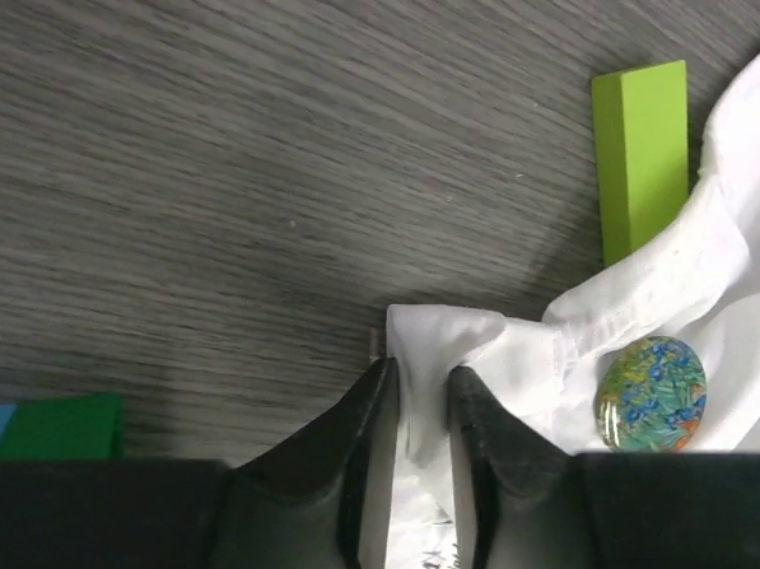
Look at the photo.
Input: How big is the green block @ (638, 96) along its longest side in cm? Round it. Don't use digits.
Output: Five centimetres
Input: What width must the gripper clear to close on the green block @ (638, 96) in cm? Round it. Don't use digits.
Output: Three centimetres
